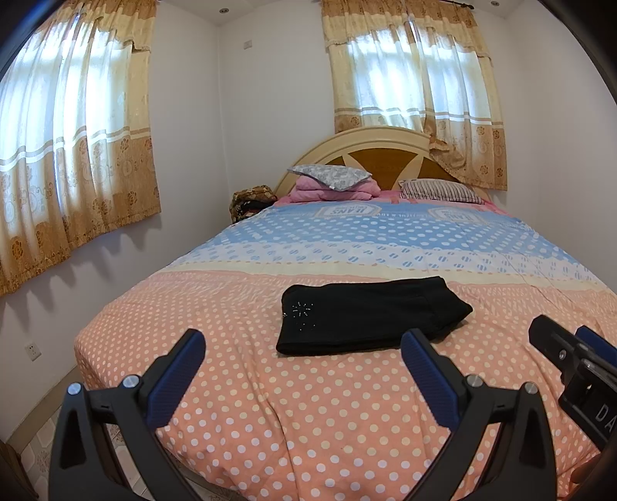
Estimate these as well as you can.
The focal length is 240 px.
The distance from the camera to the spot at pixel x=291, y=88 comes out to 64.8 in.
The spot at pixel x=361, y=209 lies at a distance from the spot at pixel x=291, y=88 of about 55.3 in.
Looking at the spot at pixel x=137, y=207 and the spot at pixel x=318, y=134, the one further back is the spot at pixel x=318, y=134.
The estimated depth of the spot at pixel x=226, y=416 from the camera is 8.9 in.
